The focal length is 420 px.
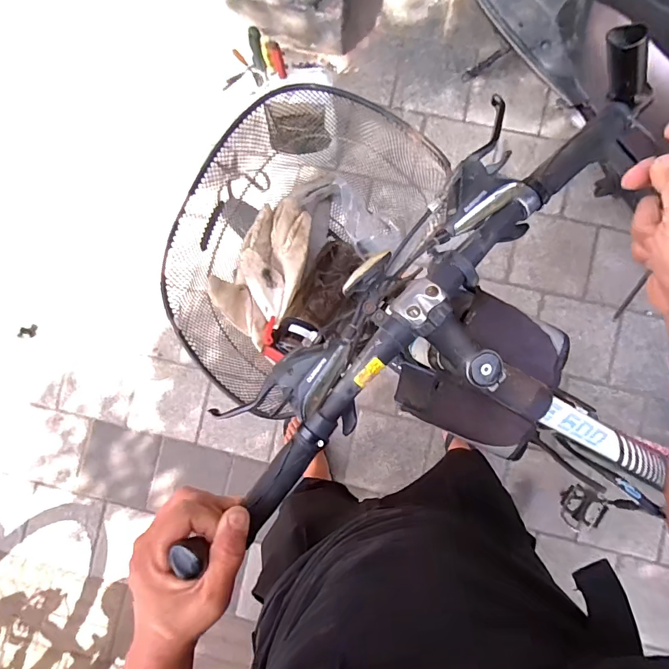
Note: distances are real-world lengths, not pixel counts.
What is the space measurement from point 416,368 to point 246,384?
0.704 ft

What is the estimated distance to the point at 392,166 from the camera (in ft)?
4.509

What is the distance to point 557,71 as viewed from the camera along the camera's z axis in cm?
108.9

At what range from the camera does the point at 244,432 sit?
1383 mm

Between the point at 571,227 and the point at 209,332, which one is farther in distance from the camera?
the point at 571,227

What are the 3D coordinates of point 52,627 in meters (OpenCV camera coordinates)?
(-0.900, 0.934, 1.325)

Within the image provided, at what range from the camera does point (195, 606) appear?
32.3 centimetres

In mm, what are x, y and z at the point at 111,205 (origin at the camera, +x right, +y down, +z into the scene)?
(-938, -542, 1750)

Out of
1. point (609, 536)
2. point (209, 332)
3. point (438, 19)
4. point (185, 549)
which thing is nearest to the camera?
point (185, 549)

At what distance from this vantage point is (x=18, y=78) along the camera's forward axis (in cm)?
159.8

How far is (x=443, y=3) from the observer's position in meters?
1.368

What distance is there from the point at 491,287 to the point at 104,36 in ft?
5.858

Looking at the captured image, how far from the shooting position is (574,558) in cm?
127.0

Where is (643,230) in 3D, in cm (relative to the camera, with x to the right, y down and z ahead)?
(26.2, -8.8, 35.2)

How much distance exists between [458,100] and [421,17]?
0.307 m

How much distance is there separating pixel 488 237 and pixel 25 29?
2057mm

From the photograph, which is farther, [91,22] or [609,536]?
[91,22]

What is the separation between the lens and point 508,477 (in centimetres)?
131.4

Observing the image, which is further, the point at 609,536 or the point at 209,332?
the point at 609,536

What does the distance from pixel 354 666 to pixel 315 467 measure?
39.39 inches

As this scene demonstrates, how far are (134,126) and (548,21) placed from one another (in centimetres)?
157.3

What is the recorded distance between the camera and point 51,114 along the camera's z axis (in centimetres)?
167.7

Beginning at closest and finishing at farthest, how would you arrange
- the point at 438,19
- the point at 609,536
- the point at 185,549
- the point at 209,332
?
the point at 185,549
the point at 209,332
the point at 609,536
the point at 438,19
